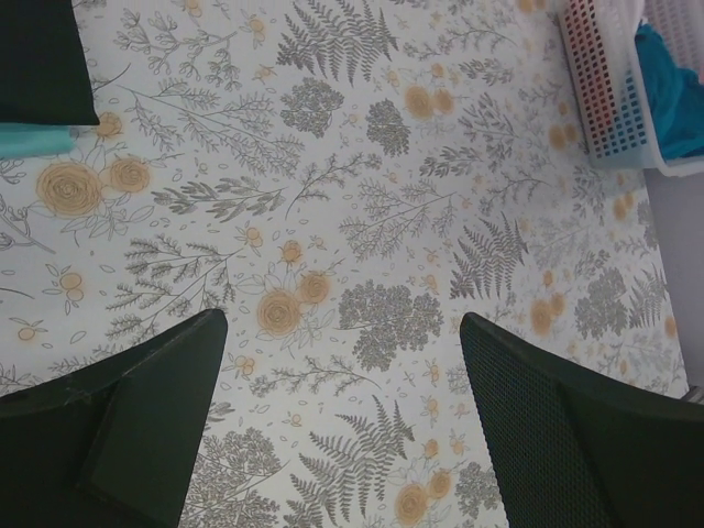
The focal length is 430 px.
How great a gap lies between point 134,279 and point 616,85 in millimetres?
644

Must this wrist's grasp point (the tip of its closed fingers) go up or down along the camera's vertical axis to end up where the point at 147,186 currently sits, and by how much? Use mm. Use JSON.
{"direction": "up", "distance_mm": 81}

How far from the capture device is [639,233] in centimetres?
72.3

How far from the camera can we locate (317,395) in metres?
0.386

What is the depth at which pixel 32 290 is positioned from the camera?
28.6 centimetres

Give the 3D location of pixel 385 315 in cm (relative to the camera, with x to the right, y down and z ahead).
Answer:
(4.2, 4.7, 43.3)

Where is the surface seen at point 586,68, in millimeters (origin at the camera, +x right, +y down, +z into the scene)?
(354, -289, 620)

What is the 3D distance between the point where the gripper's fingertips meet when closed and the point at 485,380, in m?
0.052

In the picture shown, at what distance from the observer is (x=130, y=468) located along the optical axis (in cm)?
8.6

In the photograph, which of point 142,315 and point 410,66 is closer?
point 142,315

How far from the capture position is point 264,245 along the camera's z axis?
374 mm

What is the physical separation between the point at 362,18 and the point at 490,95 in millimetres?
199

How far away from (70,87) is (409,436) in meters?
0.411

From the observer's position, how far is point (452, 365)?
0.472m

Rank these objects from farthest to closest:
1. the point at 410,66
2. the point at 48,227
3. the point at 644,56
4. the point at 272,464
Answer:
the point at 644,56, the point at 410,66, the point at 272,464, the point at 48,227

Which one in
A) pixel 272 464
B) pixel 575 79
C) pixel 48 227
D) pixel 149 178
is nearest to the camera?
pixel 48 227

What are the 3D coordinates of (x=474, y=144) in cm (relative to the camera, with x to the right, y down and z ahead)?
(16.1, -15.1, 52.8)

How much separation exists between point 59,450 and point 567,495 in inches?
3.38

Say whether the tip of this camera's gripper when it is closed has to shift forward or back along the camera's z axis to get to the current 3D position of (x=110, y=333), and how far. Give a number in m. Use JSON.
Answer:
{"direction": "forward", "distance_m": 0.157}

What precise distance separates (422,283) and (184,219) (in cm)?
24.9

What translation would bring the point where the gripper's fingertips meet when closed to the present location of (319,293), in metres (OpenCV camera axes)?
(-0.020, 0.005, 0.247)

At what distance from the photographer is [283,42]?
1.323 ft

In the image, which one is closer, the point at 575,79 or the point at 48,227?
the point at 48,227

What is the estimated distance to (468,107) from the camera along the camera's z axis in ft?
1.734

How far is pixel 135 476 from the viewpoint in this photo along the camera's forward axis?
0.289 feet

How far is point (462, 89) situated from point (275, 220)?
1.011 feet

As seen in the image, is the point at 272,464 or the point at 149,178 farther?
the point at 272,464
